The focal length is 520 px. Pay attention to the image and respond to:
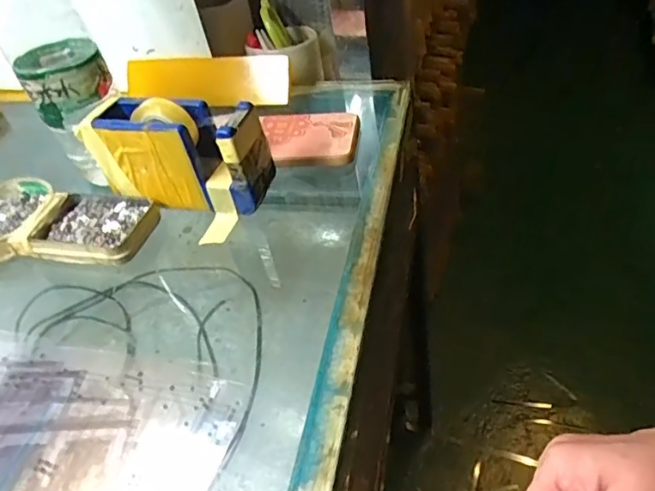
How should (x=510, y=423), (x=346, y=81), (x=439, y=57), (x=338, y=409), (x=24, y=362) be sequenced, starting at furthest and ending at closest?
(x=439, y=57) > (x=510, y=423) > (x=346, y=81) > (x=24, y=362) > (x=338, y=409)

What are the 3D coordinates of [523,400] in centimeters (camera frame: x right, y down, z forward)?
(43.5, 34.4, 112.3)

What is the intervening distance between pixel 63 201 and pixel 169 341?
190 millimetres

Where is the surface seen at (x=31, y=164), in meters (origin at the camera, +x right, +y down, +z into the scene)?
(-0.423, -0.117, 0.797)

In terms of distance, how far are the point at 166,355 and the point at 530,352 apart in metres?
1.181

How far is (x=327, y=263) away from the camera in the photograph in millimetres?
633

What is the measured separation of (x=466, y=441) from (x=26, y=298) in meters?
0.836

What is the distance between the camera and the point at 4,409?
1.112 feet

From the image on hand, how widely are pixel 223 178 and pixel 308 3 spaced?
32.1 cm

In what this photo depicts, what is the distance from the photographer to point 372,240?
399 mm

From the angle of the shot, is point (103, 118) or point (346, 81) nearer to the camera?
point (103, 118)

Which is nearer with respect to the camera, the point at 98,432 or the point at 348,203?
the point at 98,432

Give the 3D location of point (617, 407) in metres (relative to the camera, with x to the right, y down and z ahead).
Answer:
(0.616, 0.345, 1.056)

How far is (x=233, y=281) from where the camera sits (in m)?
0.626

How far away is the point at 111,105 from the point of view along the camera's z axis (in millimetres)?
441

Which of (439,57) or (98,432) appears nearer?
(98,432)

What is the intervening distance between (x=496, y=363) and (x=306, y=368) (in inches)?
43.11

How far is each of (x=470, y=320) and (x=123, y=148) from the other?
1.233 meters

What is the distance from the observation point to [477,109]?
157.3 centimetres

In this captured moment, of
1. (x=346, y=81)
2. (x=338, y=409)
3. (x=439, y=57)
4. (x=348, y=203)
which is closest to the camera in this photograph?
(x=338, y=409)

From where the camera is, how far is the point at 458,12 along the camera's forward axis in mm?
1552

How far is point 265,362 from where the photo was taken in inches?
21.30

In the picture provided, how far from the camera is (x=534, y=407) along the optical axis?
1.102 m
